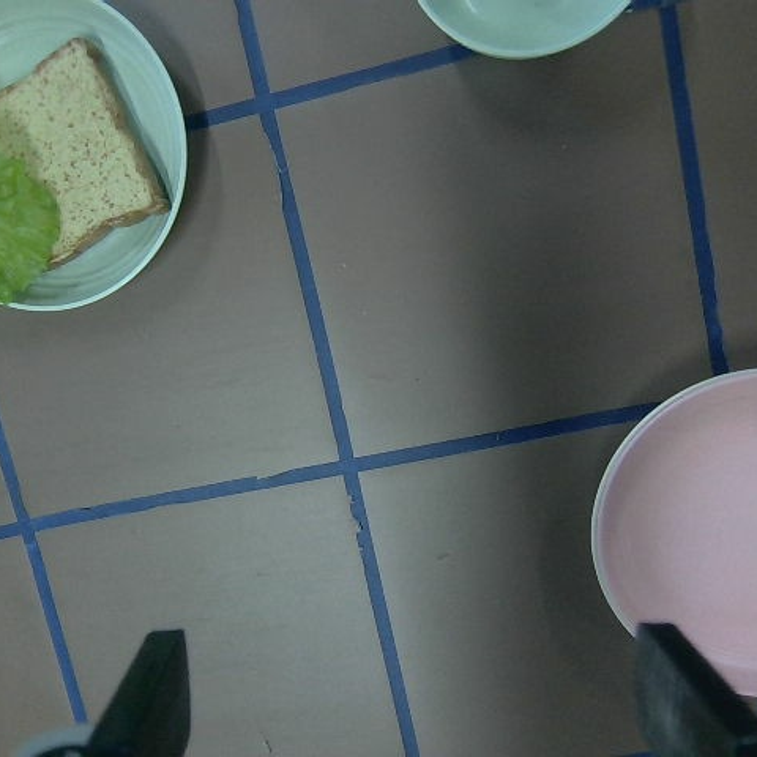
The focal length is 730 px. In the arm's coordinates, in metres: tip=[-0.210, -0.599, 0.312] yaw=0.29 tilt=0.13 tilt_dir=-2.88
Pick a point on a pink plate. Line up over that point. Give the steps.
Pink plate: at (721, 524)
Spot straight below the gripper: (434, 414)
Gap right in the picture ~ 0.179 m
Gap up in the picture ~ -0.070 m
Picture right, in the arm's axes = (cos(yaw), sin(yaw)) = (cos(0.29), sin(0.29)) = (0.958, 0.286)
Picture up, in the arm's axes = (-sin(yaw), cos(yaw)) = (-0.286, 0.958)
Move = gap right * picture right + gap up * picture up = 0.179 * (0.958, 0.286) + (-0.070) * (-0.286, 0.958) = (0.192, -0.016) m
Goal = tip + move = (-0.210, -0.599) + (0.192, -0.016) = (-0.018, -0.615) m
Distance to move = sqrt(0.192**2 + (-0.016)**2) = 0.193 m
Lined up before the move (within 0.02 m)? 0.193 >= 0.02, so no
